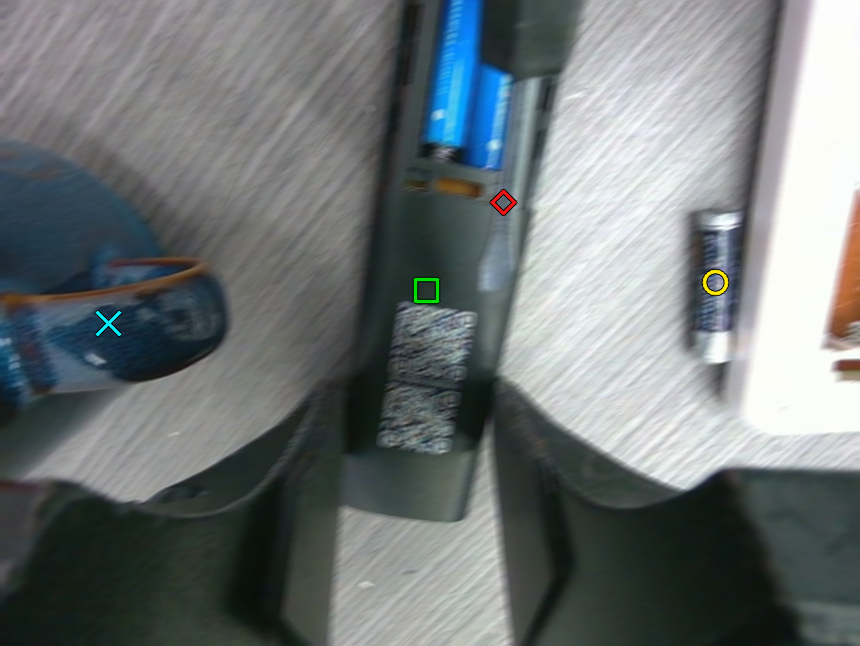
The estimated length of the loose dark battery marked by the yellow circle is 0.043 meters.
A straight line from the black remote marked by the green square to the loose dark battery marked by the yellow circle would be 0.078 meters long.
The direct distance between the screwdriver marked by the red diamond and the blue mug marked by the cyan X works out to 0.087 meters.
